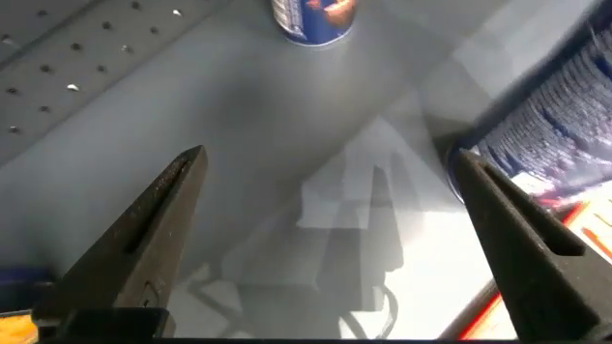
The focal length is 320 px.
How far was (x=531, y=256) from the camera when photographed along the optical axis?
83mm

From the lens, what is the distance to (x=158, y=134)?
0.236 meters

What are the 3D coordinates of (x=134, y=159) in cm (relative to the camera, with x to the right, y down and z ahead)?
(-12.5, -0.9, 23.1)

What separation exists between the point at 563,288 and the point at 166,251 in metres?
0.101

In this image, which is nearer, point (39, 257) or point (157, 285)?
point (157, 285)

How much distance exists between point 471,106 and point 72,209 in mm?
297

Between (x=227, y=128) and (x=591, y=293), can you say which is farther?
(x=227, y=128)

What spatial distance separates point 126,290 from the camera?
6.9 cm

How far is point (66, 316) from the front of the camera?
0.206 ft

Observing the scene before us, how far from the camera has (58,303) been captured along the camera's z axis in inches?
2.55

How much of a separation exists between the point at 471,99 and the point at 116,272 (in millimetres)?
244

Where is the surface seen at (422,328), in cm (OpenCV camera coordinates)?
(7.5, 10.0, 20.0)

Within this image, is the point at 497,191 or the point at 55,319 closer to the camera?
the point at 55,319

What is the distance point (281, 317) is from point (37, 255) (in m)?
0.173

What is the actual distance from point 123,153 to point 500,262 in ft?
0.791

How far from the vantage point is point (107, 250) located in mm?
77

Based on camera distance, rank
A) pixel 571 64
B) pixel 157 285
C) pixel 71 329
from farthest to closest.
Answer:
pixel 571 64, pixel 157 285, pixel 71 329

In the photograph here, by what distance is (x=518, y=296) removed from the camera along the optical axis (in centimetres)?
8.8

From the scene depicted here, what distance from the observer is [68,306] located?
6.4 cm

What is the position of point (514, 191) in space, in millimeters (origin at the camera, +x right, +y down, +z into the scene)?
(66, 6, 99)

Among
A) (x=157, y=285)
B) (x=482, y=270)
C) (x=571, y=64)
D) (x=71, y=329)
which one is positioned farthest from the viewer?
(x=482, y=270)

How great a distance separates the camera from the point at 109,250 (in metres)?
0.077
